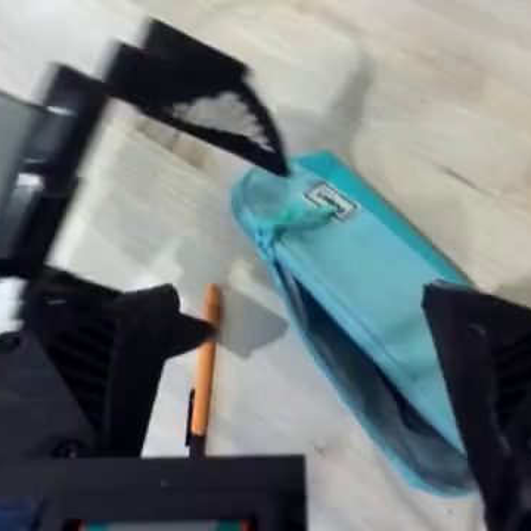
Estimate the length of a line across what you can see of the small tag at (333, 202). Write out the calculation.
Physical size: about 2.9 cm
Endpoints: (312, 187), (351, 215)
Apparent size = sqrt((351 - 312)^2 + (215 - 187)^2) = 48 px
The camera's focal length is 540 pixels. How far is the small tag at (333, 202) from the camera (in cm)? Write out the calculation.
Depth = focal length * physical size / apparent size = 540 * 2.9 / 48 = 32.6 cm
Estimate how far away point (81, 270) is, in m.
0.462
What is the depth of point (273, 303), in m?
0.397
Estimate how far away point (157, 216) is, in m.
0.439
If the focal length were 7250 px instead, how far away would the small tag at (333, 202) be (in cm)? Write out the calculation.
Depth = focal length * physical size / apparent size = 7250 * 2.9 / 48 = 438.0 cm
